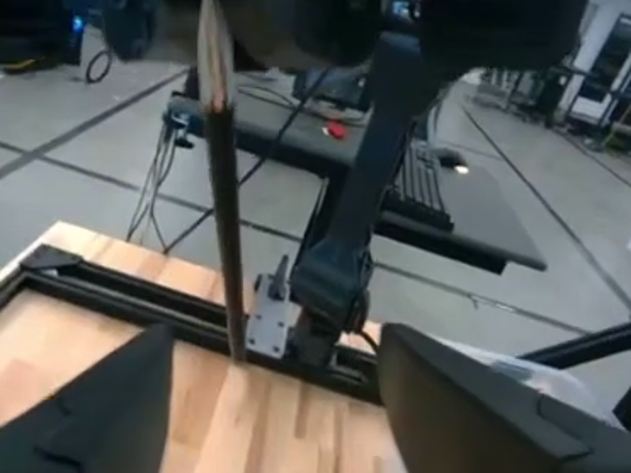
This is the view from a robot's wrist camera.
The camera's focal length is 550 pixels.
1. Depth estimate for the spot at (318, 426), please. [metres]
Roughly 0.608 m from the viewpoint.
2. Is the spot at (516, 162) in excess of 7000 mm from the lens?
Nope.
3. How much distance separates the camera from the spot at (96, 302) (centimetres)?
64.0 cm or so.
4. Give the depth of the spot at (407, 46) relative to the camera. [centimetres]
I'd say 51.3 cm.
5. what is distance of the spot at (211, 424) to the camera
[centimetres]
That's 55.4 cm.
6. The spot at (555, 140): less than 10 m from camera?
Yep.
